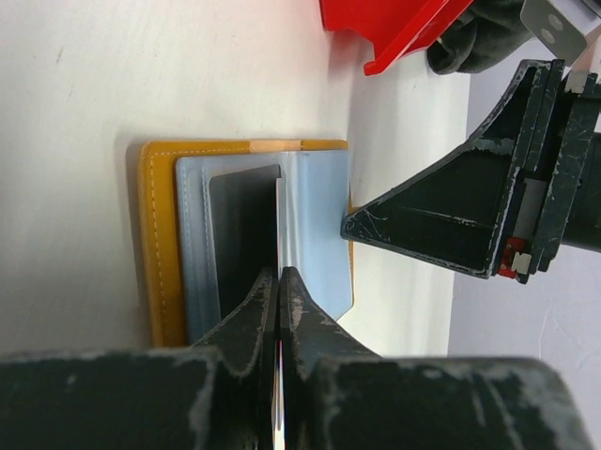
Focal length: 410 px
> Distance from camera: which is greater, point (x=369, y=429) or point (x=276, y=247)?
point (x=276, y=247)
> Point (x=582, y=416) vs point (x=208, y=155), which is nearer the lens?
point (x=208, y=155)
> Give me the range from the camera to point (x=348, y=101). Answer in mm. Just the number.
246
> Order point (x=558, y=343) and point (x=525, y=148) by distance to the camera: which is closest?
point (x=525, y=148)
